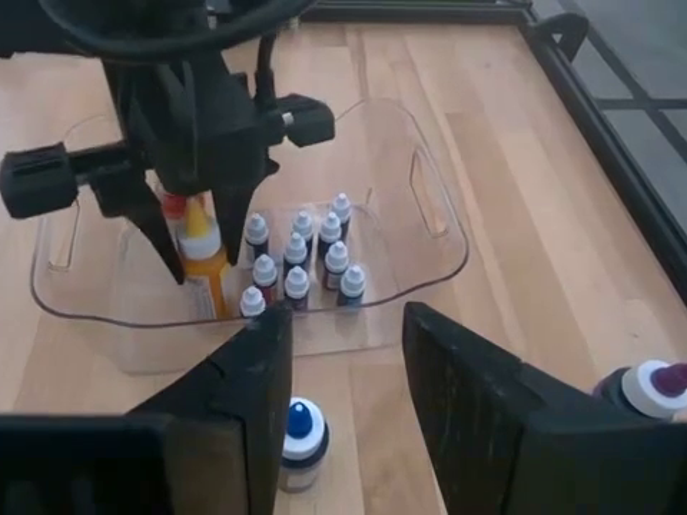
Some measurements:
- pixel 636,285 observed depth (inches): 16.8
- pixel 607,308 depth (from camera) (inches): 16.1
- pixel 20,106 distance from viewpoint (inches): 18.9
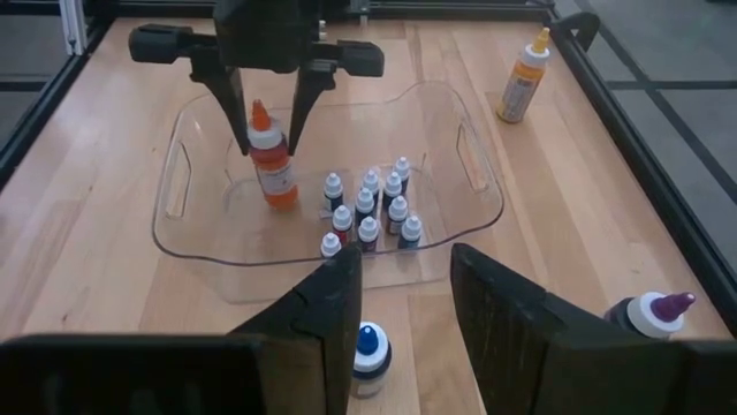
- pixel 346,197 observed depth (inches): 16.2
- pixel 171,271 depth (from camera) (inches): 13.7
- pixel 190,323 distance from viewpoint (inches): 12.7
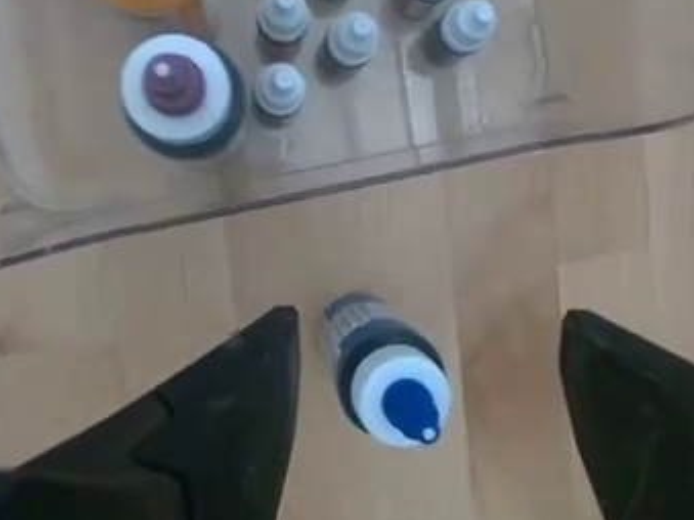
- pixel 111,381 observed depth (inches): 10.6
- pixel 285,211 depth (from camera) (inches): 10.7
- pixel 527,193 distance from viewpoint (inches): 11.3
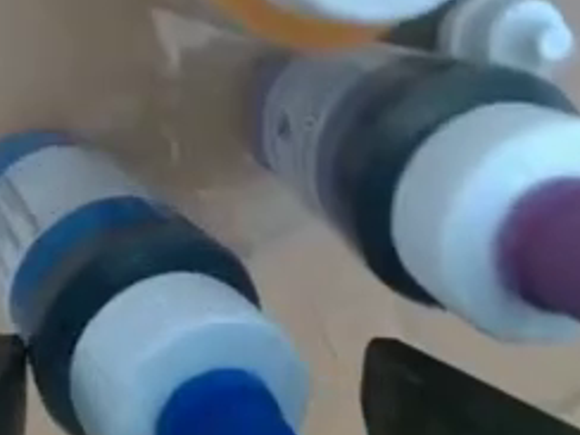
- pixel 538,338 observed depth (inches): 3.8
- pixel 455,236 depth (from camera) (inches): 3.7
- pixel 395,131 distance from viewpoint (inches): 4.2
